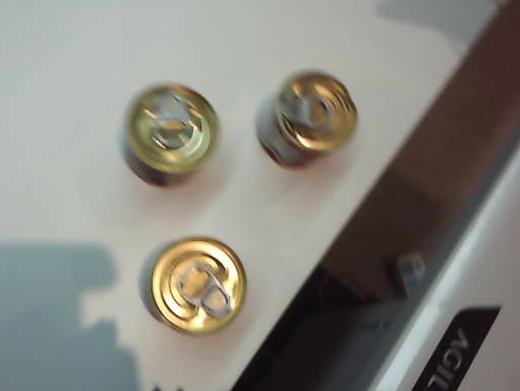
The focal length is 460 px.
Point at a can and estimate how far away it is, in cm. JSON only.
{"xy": [173, 125], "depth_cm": 25.9}
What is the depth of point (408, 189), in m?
1.187
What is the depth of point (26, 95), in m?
0.285
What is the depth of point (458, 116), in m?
1.225
